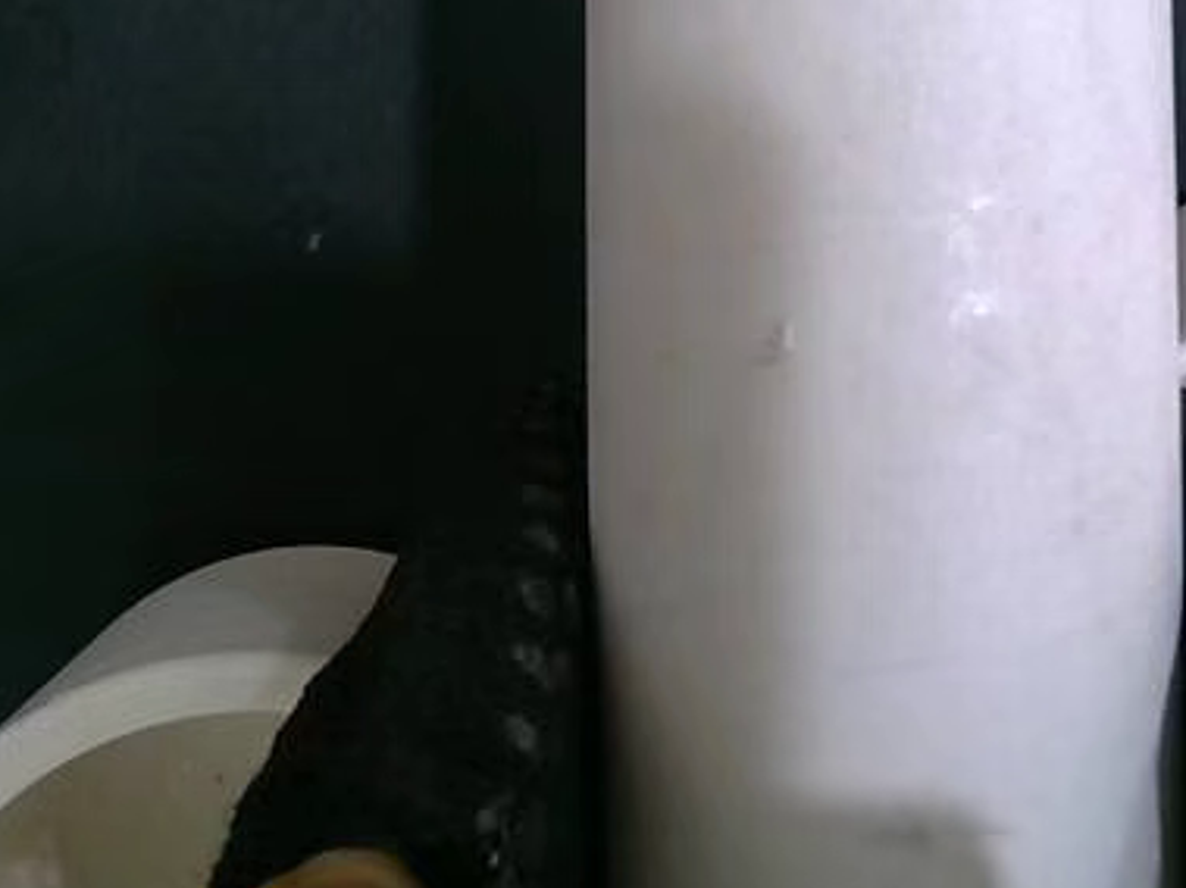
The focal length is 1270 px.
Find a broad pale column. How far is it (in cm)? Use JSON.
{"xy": [884, 329], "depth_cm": 6.4}
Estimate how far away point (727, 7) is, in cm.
7.0
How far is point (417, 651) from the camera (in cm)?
6.7
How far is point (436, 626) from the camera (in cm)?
6.9
